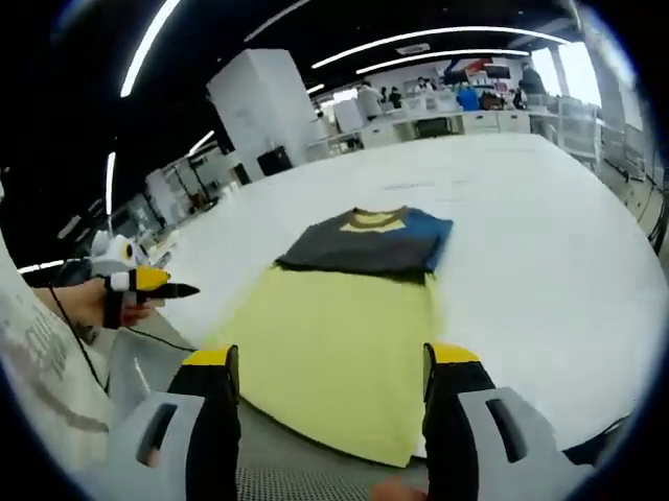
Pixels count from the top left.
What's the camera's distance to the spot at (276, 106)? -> 98.7 in.
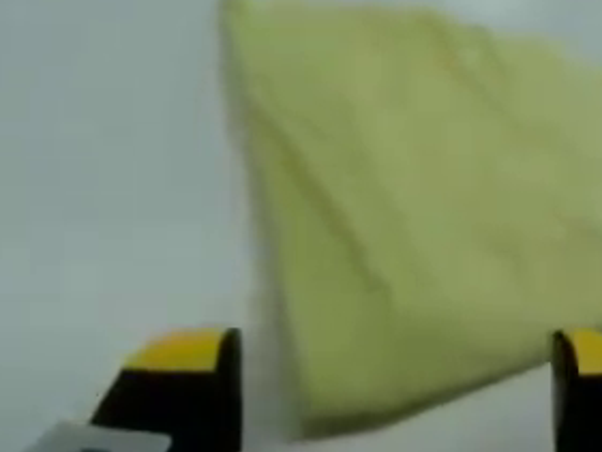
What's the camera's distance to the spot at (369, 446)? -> 5.0 in.
